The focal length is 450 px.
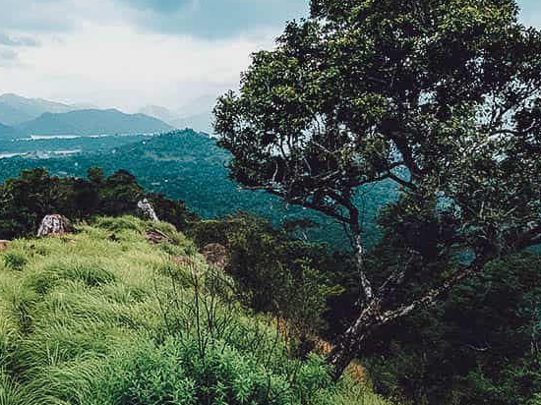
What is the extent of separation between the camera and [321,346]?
1246cm

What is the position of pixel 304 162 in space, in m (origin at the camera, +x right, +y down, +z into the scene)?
(0.62, -0.85, 9.80)

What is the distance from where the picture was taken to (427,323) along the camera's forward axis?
2624 cm

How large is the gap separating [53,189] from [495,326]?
25.1 meters

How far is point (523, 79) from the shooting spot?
374 inches

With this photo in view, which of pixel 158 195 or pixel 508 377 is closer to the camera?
pixel 508 377

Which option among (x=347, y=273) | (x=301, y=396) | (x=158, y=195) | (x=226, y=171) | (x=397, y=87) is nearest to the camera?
(x=301, y=396)

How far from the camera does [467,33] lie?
8644 millimetres

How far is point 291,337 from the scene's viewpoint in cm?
592

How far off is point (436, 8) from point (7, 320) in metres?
8.76

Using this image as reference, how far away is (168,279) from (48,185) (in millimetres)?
19726

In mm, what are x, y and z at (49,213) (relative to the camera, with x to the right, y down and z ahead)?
(-11192, 572, 21248)

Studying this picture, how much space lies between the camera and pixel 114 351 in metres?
4.17

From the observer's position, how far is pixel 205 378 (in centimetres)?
347

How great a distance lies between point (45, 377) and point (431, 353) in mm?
23428

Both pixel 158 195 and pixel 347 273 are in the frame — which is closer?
pixel 347 273

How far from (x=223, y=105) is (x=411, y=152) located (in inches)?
158

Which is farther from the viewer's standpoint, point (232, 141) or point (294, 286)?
point (294, 286)

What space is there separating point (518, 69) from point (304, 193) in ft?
15.1

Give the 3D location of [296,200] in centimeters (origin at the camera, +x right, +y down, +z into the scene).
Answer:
(47, -6, 1014)

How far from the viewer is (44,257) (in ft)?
30.1

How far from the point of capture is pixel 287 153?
9.83 metres

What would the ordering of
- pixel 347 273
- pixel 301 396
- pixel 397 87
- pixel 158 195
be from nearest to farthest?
pixel 301 396
pixel 397 87
pixel 347 273
pixel 158 195
